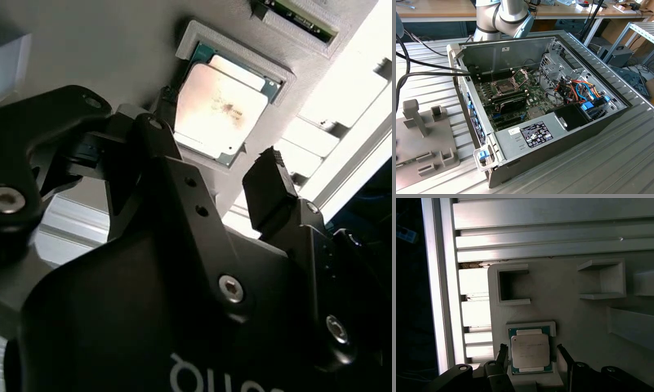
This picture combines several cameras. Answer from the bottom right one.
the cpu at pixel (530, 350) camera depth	0.18 m
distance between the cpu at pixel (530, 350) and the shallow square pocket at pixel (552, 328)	0.04 m
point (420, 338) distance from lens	1.04 m
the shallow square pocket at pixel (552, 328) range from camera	0.18 m
